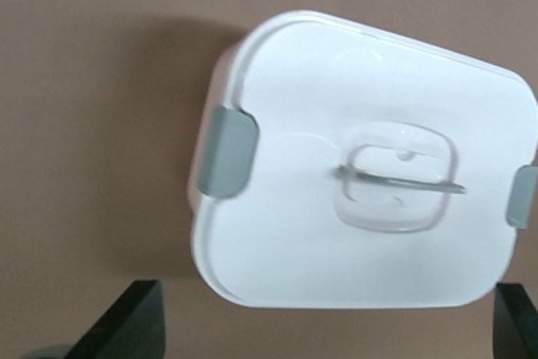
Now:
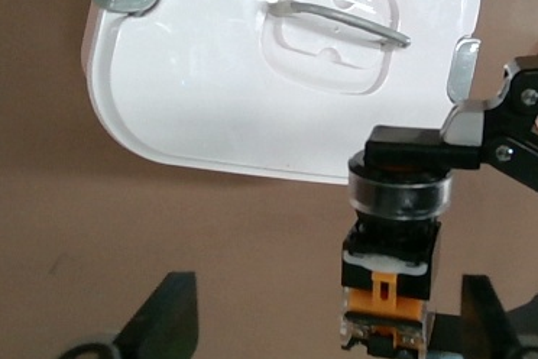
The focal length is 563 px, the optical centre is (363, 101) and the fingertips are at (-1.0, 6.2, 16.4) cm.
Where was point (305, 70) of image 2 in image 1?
[371, 217]
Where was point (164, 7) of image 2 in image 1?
[250, 187]
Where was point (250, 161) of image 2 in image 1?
[321, 298]
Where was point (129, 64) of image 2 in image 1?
[223, 233]
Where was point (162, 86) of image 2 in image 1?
[249, 247]
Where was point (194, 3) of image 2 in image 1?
[276, 179]
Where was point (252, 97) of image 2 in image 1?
[324, 246]
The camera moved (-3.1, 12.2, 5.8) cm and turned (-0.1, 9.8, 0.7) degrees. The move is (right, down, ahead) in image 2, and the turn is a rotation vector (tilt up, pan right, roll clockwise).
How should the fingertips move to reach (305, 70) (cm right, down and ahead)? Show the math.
In image 1: (371, 217)
Lens distortion: small
Corrected for the turn = (371, 217) rotated by (0.1, -9.8, -0.7) degrees = (275, 218)
Parallax in y = 218 - 70 = 148 px
Pixels from centre = 218 - 101 = 117 px
Depth = (focal length × move down - pixels from centre × move ahead) / parallax = (563 × 12.2 - 117 × 5.8) / 148 = (6868.6 - 678.6) / 148 = 6190 / 148 = 41.8 cm
Right of the camera = (x - centre x) × depth / focal length = (305 - 363) × 41.8 / 563 = -4.3 cm
Down from the camera = (y - centre y) × depth / focal length = (70 - 101) × 41.8 / 563 = -2.3 cm
Offset = (right, down, depth) - fingertips = (-4.3, -2.3, 41.8) - (-1.0, 6.2, 16.4) = (-3.3, -8.5, 25.4) cm
Would closing now pinch that exact spot? no
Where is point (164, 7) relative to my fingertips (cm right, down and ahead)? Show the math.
In image 1: (250, 187)
Lens distortion: small
Corrected for the turn = (250, 187) rotated by (0.1, -9.8, -0.7) degrees = (146, 192)
Parallax in y = 192 - 7 = 185 px
Pixels from centre = 192 - 101 = 91 px
Depth = (focal length × move down - pixels from centre × move ahead) / parallax = (563 × 12.2 - 91 × 5.8) / 185 = (6868.6 - 527.8) / 185 = 6340.8 / 185 = 34.3 cm
Right of the camera = (x - centre x) × depth / focal length = (164 - 363) × 34.3 / 563 = -12.1 cm
Down from the camera = (y - centre y) × depth / focal length = (7 - 101) × 34.3 / 563 = -5.7 cm
Offset = (right, down, depth) - fingertips = (-12.1, -5.7, 34.3) - (-1.0, 6.2, 16.4) = (-11.1, -11.9, 17.9) cm
Would closing now pinch that exact spot? no
